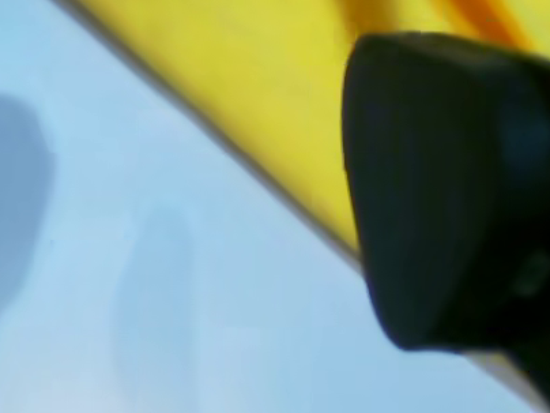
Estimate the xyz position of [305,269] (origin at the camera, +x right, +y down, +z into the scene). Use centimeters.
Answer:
(0.6, 1.5, 19.5)

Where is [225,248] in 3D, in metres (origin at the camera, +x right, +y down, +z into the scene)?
(-0.012, 0.010, 0.178)

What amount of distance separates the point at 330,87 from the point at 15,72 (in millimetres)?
89

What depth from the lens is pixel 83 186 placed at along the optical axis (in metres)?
0.153

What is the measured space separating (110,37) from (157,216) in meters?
0.041

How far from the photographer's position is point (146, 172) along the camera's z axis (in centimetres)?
16.4

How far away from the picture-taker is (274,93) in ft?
0.624

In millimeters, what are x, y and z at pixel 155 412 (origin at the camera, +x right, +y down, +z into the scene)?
(-26, 44, 164)

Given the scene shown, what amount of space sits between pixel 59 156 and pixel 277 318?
0.069 m

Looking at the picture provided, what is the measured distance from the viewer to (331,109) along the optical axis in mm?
204

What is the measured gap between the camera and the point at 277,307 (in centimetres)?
18.9

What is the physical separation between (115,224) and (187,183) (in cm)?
2.1

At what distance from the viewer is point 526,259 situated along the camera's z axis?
0.245 ft

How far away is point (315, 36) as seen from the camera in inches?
7.89

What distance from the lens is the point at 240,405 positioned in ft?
0.590

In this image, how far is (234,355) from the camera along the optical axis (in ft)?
0.588
